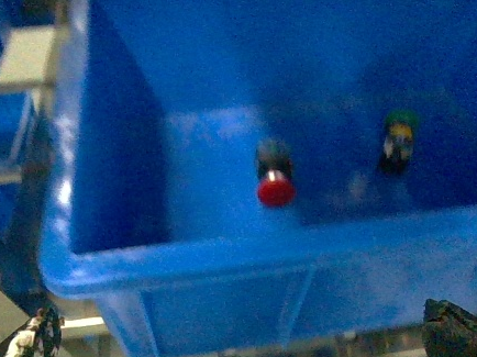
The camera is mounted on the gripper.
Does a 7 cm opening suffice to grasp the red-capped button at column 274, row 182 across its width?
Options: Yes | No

Yes

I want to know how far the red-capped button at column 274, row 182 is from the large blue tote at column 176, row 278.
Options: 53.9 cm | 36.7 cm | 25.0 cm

25.0 cm

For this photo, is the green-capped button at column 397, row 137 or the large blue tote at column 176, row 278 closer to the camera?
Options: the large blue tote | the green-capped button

the large blue tote

